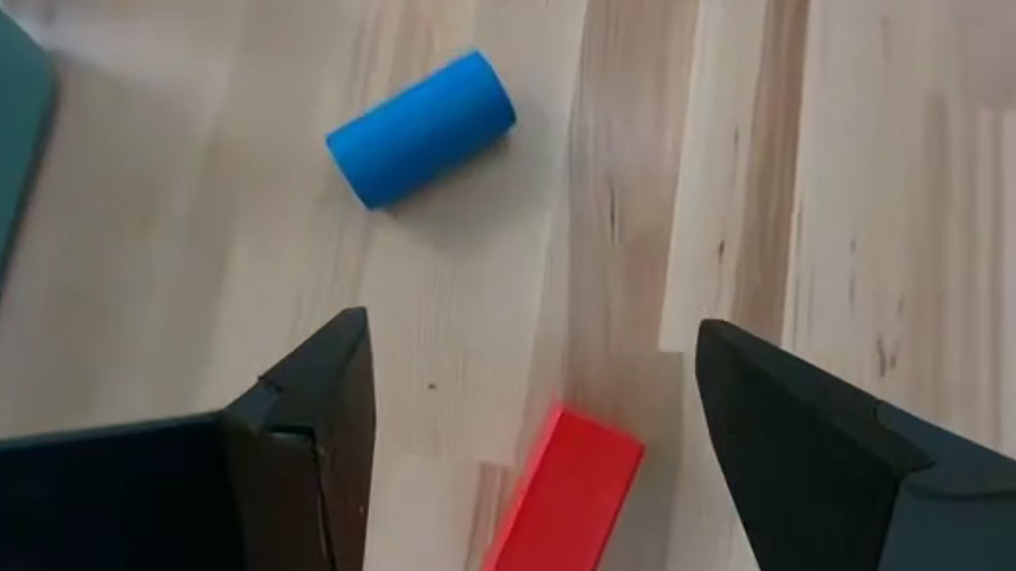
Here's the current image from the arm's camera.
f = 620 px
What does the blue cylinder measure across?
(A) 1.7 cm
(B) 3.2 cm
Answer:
(B)
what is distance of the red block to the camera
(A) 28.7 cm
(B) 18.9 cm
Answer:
(B)
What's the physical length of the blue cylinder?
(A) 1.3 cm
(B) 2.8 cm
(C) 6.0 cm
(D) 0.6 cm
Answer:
(C)
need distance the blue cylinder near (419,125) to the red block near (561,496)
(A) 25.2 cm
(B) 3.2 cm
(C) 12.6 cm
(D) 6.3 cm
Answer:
(C)
